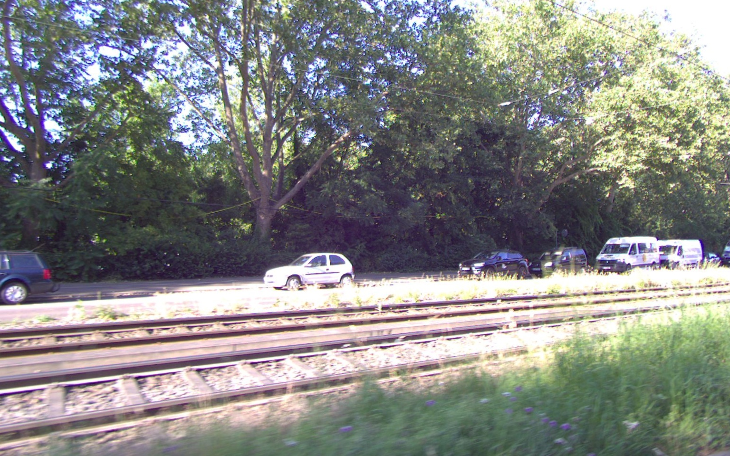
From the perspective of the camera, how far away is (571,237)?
4208cm

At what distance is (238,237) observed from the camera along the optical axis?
22.8 metres

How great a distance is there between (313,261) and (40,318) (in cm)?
1116

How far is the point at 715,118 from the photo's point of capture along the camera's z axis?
118 ft

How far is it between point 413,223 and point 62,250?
20.1 meters

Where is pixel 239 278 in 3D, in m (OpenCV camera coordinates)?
(-5.40, 2.09, 19.68)

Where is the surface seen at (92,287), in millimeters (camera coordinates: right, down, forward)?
(-9499, 1972, 15714)

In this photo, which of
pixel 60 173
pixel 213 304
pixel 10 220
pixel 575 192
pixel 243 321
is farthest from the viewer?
pixel 575 192

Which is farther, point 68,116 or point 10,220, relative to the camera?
point 68,116

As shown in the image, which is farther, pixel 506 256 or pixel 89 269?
pixel 506 256

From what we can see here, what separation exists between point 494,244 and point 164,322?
31342 mm

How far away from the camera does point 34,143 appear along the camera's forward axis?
18.1 m

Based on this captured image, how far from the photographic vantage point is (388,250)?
2783 centimetres

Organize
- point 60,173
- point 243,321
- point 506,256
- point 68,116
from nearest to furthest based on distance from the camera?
point 243,321
point 68,116
point 60,173
point 506,256

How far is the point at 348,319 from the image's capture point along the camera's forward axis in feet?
27.7

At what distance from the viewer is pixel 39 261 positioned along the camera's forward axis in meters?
12.9

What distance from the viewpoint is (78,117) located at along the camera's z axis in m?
19.1

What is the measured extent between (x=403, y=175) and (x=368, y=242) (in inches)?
231

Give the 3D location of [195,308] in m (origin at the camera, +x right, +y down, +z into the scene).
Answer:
(-3.48, 1.60, 9.37)

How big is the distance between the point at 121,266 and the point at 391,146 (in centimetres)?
1741

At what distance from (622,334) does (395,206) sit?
23.5 metres

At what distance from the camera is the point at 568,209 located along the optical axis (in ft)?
138

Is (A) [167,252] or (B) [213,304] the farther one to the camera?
(A) [167,252]
